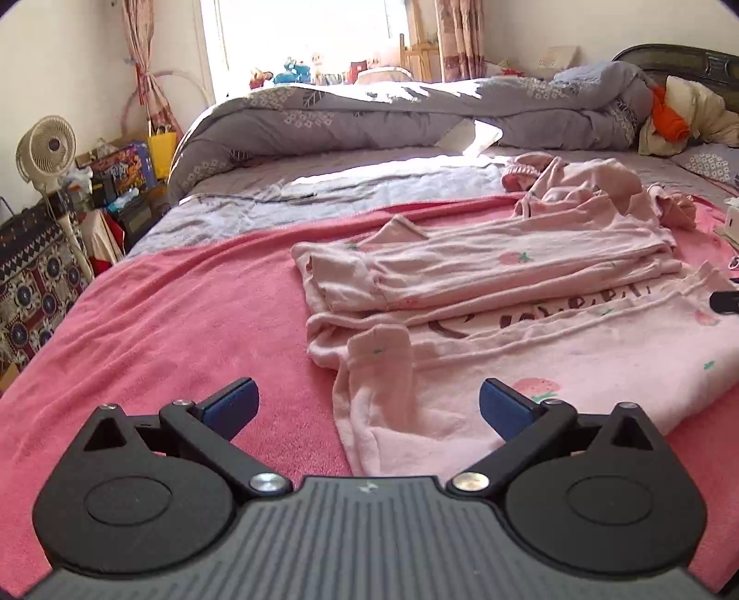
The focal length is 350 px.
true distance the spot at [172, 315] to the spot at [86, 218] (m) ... 1.54
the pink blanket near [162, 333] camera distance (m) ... 0.26
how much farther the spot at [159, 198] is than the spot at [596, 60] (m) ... 0.48
